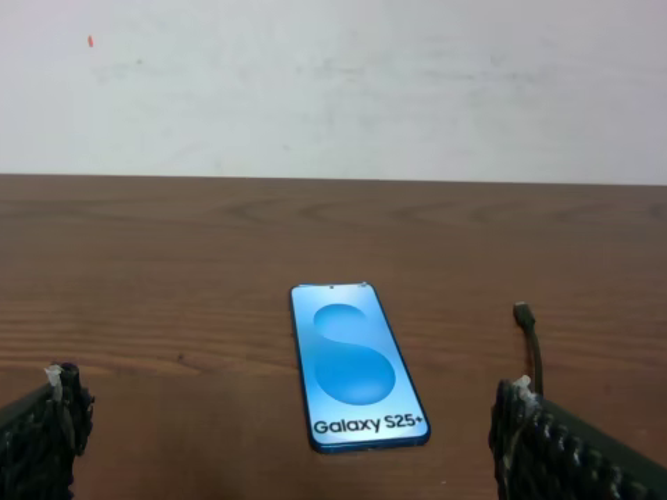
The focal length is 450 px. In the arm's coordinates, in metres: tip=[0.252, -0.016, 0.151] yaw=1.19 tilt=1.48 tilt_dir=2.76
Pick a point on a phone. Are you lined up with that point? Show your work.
Phone: at (357, 364)
Spot straight below the gripper: below the image
Offset right in the image ≈ 0.050 m
Offset up in the image ≈ 0.165 m
Image right, in the arm's axes = (cos(yaw), sin(yaw)) = (cos(1.19), sin(1.19)) = (0.372, 0.928)
Image up, in the arm's axes = (-sin(yaw), cos(yaw)) = (-0.928, 0.372)
Move = offset right × image right + offset up × image up = 0.050 × (0.372, 0.928) + 0.165 × (-0.928, 0.372) = (-0.135, 0.108) m
Goal = tip + move = (0.252, -0.016) + (-0.135, 0.108) = (0.117, 0.092) m
Distance to move = √((-0.135)² + 0.108²) = 0.173 m
Lined up (within 0.02 m)? 0.173 ≥ 0.02, so no
